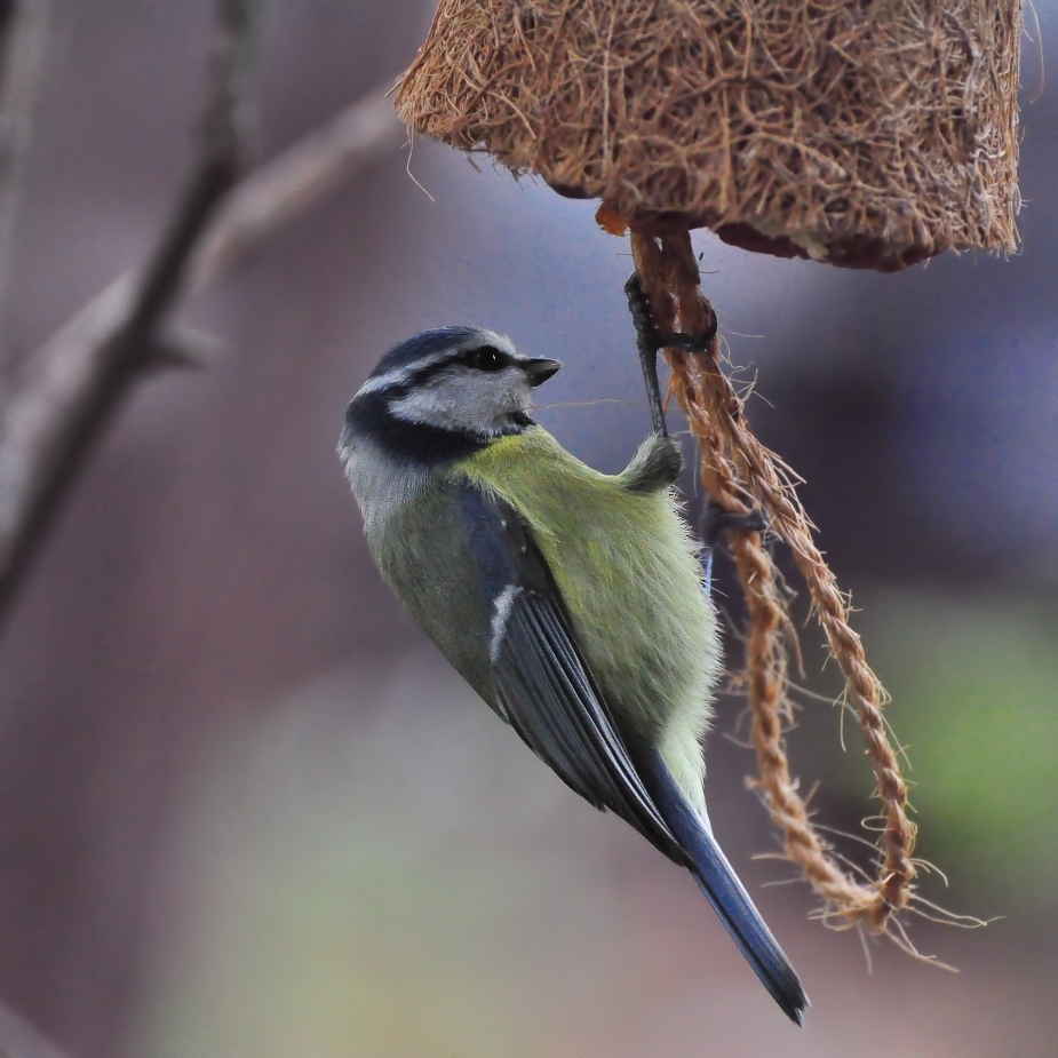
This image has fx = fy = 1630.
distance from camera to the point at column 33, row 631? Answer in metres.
0.31 metres

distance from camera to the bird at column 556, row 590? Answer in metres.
0.24 metres

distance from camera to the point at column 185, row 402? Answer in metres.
0.31 metres

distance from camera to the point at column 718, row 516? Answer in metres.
0.25 metres

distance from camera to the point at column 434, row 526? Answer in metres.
0.24 metres

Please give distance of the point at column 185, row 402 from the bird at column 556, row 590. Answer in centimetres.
11 centimetres

